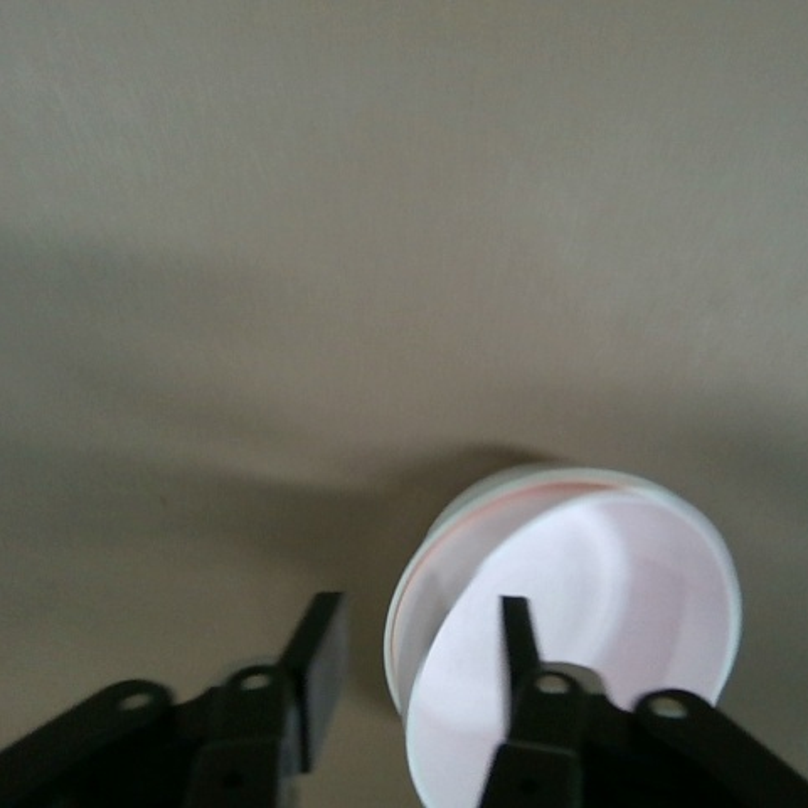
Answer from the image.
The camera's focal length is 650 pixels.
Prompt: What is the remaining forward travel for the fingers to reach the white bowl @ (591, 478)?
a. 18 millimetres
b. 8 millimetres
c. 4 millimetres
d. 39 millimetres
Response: d

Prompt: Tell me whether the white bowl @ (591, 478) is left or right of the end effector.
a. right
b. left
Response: a

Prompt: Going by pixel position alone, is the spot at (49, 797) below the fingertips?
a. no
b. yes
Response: b

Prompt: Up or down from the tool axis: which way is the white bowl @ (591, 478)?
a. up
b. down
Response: a

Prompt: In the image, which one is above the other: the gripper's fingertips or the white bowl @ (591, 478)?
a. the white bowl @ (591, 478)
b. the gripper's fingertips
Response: a

